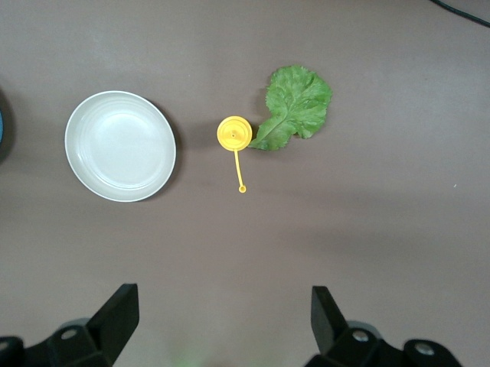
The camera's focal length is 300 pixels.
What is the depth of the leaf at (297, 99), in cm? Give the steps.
True span ≈ 14.0 cm
Edge pixels: (282, 147), (307, 69)
Span in the image = √((307 − 282)² + (147 − 69)²) = 82 px
Depth = focal length × true span ÷ span in the image = 300 × 14.0 ÷ 82 = 51.2 cm
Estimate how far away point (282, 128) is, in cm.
52.6
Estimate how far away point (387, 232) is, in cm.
57.9
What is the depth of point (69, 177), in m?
0.563
